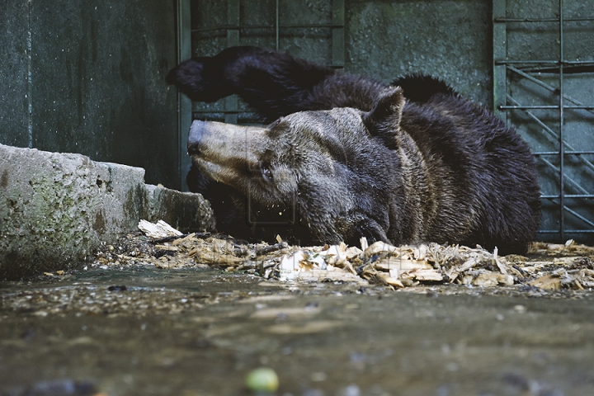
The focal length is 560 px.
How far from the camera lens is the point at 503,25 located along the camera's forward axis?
645 cm

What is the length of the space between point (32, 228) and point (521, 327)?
1.99 metres

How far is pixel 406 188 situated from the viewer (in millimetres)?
3906

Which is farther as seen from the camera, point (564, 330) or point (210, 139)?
point (210, 139)

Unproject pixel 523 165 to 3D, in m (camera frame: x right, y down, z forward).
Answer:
(1.94, -0.28, 4.78)

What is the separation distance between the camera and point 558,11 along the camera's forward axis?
6496 mm

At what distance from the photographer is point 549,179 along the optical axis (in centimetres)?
666

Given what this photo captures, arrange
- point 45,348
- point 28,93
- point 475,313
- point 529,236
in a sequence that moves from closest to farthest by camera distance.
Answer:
point 45,348 < point 475,313 < point 28,93 < point 529,236

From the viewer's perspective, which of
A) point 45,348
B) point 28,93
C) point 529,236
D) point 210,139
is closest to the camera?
point 45,348

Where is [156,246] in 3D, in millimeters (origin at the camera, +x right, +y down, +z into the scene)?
(-850, 292, 3375)

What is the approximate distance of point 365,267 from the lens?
2551 millimetres

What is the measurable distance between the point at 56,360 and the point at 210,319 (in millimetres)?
444

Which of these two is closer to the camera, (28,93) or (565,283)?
(565,283)

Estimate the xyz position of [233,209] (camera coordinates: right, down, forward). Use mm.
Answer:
(-526, 98, 4598)

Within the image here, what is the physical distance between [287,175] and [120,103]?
1969 mm

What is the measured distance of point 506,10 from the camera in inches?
257

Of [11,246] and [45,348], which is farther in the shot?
[11,246]

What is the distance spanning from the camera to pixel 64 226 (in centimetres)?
263

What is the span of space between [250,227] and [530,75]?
427cm

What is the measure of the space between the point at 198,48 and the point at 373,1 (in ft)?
7.02

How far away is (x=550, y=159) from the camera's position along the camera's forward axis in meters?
6.66

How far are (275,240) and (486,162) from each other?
191cm

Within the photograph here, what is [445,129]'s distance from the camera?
452 centimetres
